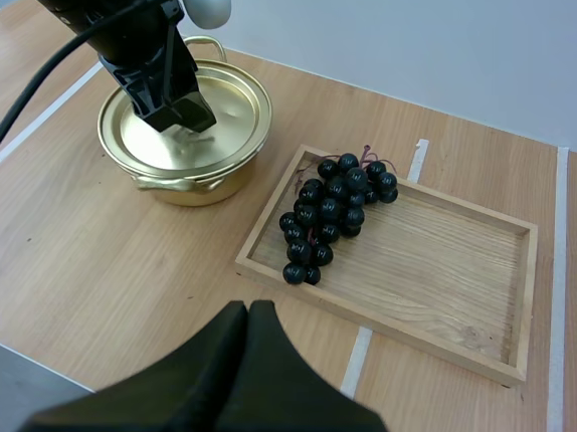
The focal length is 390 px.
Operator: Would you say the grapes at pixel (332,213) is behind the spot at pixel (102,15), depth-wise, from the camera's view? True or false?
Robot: True
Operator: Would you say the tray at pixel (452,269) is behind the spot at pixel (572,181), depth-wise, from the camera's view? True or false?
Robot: False
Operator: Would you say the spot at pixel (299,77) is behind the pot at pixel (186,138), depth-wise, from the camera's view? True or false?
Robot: True
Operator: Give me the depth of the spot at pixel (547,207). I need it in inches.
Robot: ~16.7 in
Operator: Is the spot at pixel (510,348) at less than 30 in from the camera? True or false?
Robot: True
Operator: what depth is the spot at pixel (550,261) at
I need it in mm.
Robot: ~390 mm
